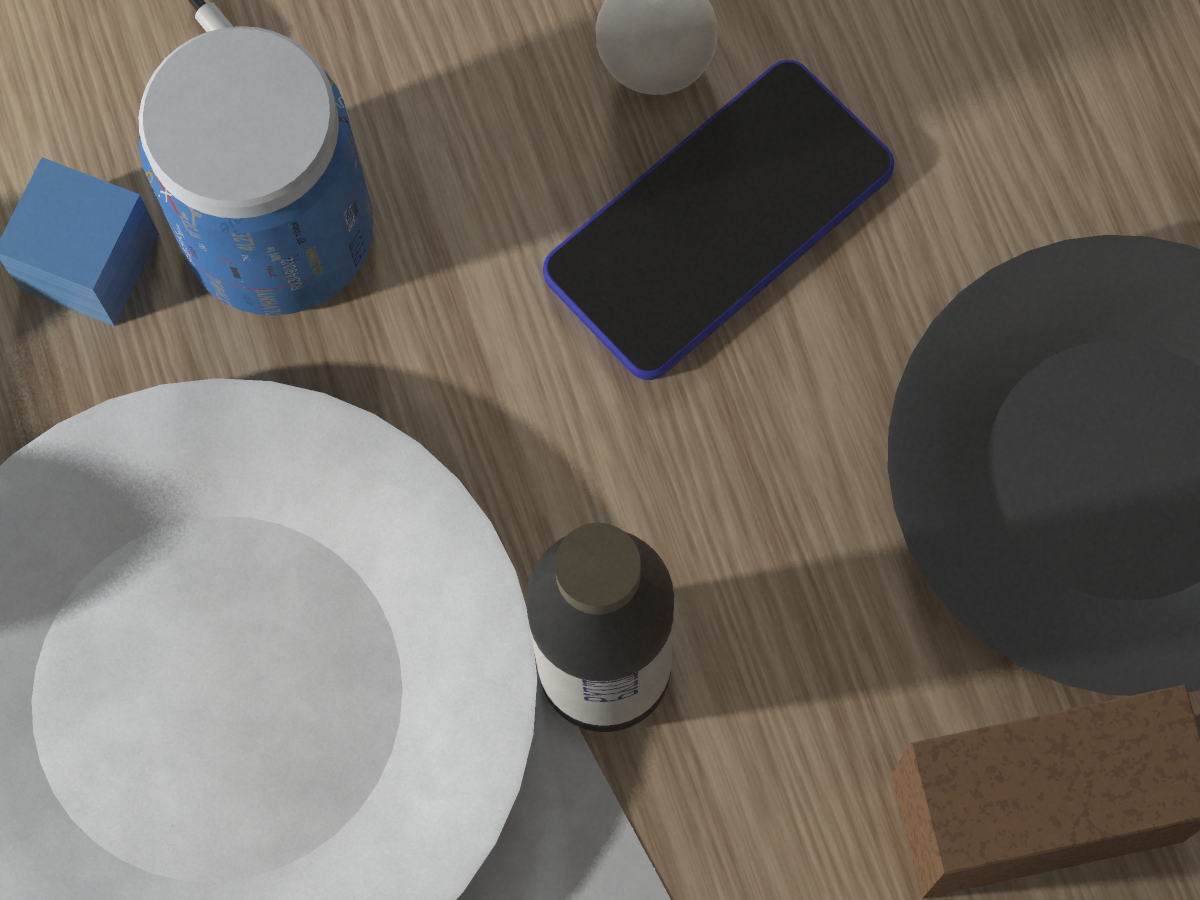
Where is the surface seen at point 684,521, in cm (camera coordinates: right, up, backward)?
(3.5, -3.0, -107.8)

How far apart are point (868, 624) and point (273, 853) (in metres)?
0.261

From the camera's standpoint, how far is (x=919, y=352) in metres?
1.080

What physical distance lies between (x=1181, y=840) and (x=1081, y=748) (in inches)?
3.38

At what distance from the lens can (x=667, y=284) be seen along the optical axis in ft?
3.609

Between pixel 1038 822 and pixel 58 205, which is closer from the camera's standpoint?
pixel 1038 822

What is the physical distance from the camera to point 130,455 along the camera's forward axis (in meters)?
1.076

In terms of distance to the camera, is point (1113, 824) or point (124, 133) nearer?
point (1113, 824)

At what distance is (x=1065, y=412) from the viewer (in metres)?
1.085

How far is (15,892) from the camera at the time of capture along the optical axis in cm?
102.4

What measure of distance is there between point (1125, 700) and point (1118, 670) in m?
0.066

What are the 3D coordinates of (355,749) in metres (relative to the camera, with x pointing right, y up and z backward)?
(-0.100, -0.122, -1.048)

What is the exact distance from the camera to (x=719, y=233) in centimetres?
110.6

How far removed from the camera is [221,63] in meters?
1.009

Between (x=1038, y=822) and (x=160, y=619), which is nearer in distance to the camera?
(x=1038, y=822)

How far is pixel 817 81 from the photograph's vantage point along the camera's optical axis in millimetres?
1126

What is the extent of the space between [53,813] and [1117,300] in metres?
0.492
